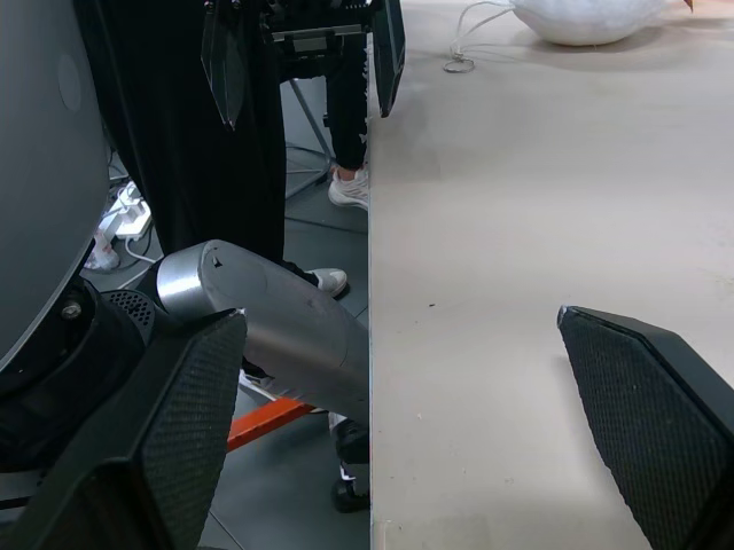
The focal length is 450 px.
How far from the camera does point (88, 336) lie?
0.22 m

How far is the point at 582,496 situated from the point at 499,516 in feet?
0.06

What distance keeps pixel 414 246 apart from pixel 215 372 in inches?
3.63

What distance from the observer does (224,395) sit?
86 mm

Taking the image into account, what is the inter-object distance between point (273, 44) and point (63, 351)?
0.19 metres

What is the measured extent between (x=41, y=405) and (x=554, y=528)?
0.22 meters

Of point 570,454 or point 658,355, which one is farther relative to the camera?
point 570,454

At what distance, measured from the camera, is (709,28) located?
280mm

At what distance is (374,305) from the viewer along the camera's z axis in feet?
0.45

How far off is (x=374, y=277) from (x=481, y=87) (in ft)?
0.53

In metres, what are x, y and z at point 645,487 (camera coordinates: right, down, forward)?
(0.045, 0.034, 0.071)

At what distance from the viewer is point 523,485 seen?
94mm

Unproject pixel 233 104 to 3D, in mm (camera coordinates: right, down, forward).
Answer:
(-61, -81, 213)

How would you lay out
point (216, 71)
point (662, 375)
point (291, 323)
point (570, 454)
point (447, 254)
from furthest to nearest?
point (291, 323) → point (216, 71) → point (447, 254) → point (570, 454) → point (662, 375)

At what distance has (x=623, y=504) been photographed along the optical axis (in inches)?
3.55

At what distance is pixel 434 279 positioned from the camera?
0.14 meters

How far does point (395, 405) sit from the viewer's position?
11.1 cm

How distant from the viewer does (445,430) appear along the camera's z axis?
105mm

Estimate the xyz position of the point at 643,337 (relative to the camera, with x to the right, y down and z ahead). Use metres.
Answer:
(0.047, 0.010, 0.075)

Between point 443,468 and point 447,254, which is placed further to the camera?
point 447,254

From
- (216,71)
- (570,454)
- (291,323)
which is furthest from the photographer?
(291,323)

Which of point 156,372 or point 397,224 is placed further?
point 397,224

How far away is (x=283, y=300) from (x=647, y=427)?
325 mm
